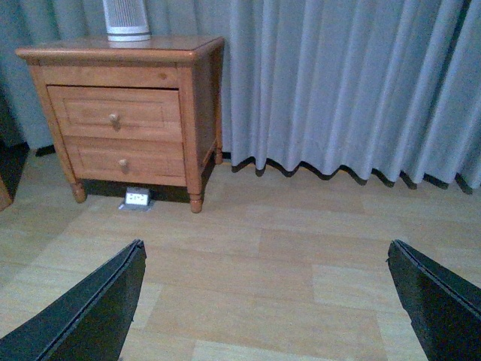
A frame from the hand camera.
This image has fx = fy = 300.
### Would the drawer at pixel <117, 113> be too wide to fit between fingers spread 30 cm apart? True or false?
false

### In the wrist camera's frame, what's the left/right, up/down and forward/back translation from the nightstand at pixel <132, 108> to the drawer at pixel <117, 113>? I need it in centimeters. A rough figure will do.
5 cm left, 1 cm down, 1 cm forward

